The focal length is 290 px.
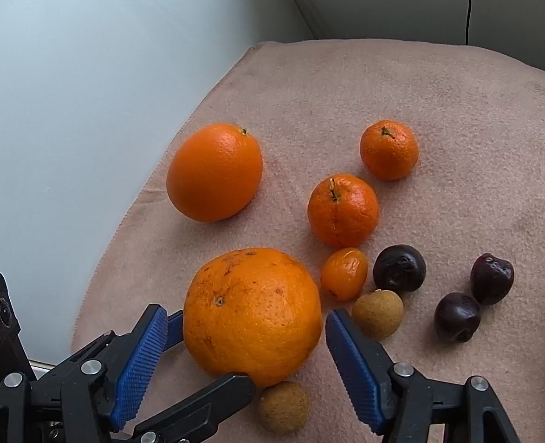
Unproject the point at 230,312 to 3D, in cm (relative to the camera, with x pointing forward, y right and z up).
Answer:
(11.6, -1.7, -3.8)

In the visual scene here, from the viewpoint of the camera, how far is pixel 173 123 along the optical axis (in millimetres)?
292

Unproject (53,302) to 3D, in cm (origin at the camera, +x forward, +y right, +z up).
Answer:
(22.6, -22.8, -8.3)

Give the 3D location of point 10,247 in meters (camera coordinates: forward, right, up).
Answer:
(0.181, -0.240, -0.020)

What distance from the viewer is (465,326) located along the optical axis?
0.100 metres

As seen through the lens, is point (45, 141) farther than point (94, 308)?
No

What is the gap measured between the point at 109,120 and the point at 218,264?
20.2 cm

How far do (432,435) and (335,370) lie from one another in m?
0.065

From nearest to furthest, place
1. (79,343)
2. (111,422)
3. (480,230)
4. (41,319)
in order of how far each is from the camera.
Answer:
(111,422) < (480,230) < (41,319) < (79,343)

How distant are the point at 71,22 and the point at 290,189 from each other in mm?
254

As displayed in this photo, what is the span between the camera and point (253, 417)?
13.6 cm

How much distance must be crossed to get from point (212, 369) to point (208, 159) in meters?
0.126

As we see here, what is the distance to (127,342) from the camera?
8.2cm

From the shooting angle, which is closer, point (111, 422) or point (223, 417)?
point (111, 422)

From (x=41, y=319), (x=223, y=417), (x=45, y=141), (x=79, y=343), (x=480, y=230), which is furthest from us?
(x=79, y=343)

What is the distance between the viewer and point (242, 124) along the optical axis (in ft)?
0.862

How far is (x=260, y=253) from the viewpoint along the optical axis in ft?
0.448

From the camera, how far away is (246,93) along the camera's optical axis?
0.934 feet

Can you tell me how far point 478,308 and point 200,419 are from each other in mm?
129

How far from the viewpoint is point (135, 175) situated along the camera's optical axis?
274 millimetres

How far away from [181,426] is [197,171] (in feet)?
0.489

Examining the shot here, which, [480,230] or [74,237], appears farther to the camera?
[74,237]

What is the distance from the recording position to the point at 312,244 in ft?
0.569
